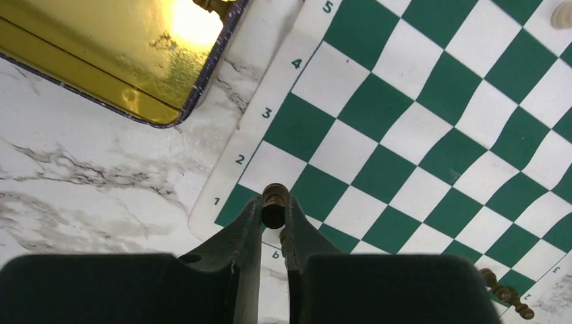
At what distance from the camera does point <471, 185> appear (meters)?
It's roughly 0.23m from the lens.
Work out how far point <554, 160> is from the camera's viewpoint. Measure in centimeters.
That's 23cm.
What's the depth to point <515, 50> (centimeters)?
Point <515, 50> sits about 19cm away.
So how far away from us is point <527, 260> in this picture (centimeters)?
It's 26cm away.
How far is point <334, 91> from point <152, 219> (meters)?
0.16m
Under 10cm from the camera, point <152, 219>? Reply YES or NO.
NO
